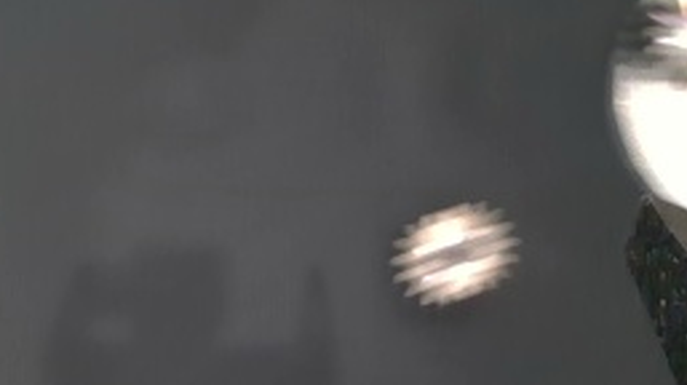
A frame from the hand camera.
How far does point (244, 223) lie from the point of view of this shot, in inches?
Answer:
Roughly 16.3in.
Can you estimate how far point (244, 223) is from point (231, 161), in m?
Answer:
I get 0.030m.
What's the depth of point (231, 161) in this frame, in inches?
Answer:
I'd estimate 16.3in.
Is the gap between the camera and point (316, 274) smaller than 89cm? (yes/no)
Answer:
yes
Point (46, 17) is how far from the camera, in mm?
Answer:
Close to 400mm.
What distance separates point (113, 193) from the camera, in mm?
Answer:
403mm.
